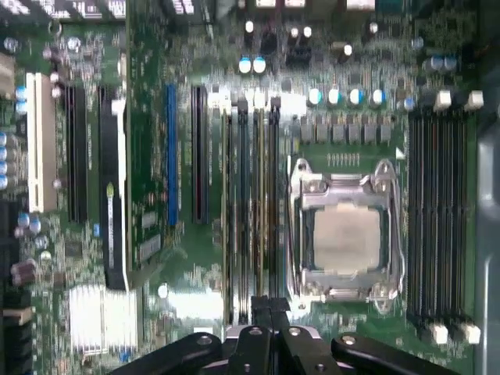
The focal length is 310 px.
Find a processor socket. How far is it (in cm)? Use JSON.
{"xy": [345, 235], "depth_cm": 20.1}
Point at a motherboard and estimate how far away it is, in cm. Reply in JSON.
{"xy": [157, 156], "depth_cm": 17.4}
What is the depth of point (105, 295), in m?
0.20
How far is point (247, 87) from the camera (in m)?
0.21
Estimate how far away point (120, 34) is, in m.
0.20
